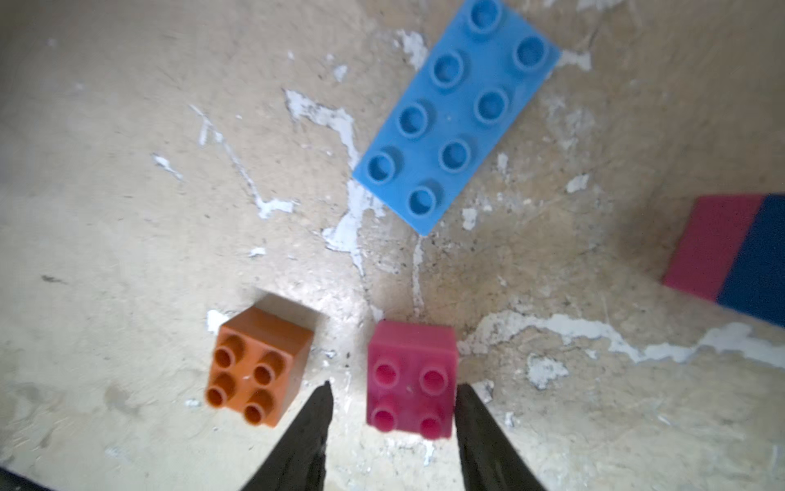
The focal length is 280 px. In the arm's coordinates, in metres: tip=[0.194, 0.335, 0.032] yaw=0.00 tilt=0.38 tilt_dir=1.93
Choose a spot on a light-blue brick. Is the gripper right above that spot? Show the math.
Light-blue brick: at (454, 115)
Where the gripper would land: (392, 401)
Error right in the picture ≈ 0.019 m
Error up in the picture ≈ 0.089 m
Picture right, in the arm's axes = (cos(yaw), sin(yaw)) = (cos(0.00), sin(0.00)) = (1.000, 0.000)
Picture up, in the arm's axes = (-sin(yaw), cos(yaw)) = (0.000, 1.000)
Move = error right × picture right + error up × picture up = 0.019 × (1.000, 0.000) + 0.089 × (0.000, 1.000) = (0.019, 0.089) m
Goal = tip + move = (0.194, 0.335) + (0.019, 0.089) = (0.213, 0.424) m
Distance to move = √(0.019² + 0.089²) = 0.091 m
Lined up (within 0.02 m)? 0.091 ≥ 0.02, so no
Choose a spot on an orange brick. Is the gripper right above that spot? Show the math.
Orange brick: at (259, 365)
Where the gripper would land: (392, 401)
Error right in the picture ≈ -0.050 m
Error up in the picture ≈ 0.008 m
Picture right, in the arm's axes = (cos(yaw), sin(yaw)) = (cos(0.00), sin(0.00)) = (1.000, 0.000)
Picture up, in the arm's axes = (-sin(yaw), cos(yaw)) = (0.000, 1.000)
Move = error right × picture right + error up × picture up = -0.050 × (1.000, 0.000) + 0.008 × (0.000, 1.000) = (-0.050, 0.008) m
Goal = tip + move = (0.194, 0.335) + (-0.050, 0.008) = (0.144, 0.343) m
Distance to move = √((-0.050)² + 0.008²) = 0.051 m
Lined up (within 0.02 m)? 0.051 ≥ 0.02, so no
